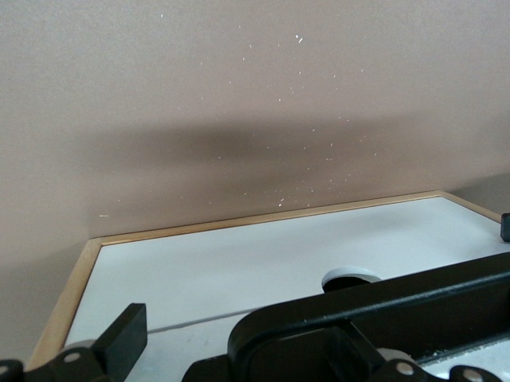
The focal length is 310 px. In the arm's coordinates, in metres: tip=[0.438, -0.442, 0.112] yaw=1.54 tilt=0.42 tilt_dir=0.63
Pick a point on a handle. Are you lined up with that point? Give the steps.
Handle: pixel (382, 309)
Spot straight below the gripper: (208, 211)
Error right in the image ≈ 0.045 m
Error up in the image ≈ 0.037 m (measured in the arm's xy plane; from this camera angle, the point appears below the landing spot)
Image right, in the arm's axes = (cos(yaw), sin(yaw)) = (cos(1.54), sin(1.54)) = (0.031, 1.000)
Image up, in the arm's axes = (-sin(yaw), cos(yaw)) = (-1.000, 0.031)
Move = error right × image right + error up × image up = 0.045 × (0.031, 1.000) + 0.037 × (-1.000, 0.031) = (-0.036, 0.046) m
Goal = tip + move = (0.438, -0.442) + (-0.036, 0.046) = (0.402, -0.396) m
Length of the move = √((-0.036)² + 0.046²) = 0.058 m
Lined up (within 0.02 m)? 0.058 ≥ 0.02, so no
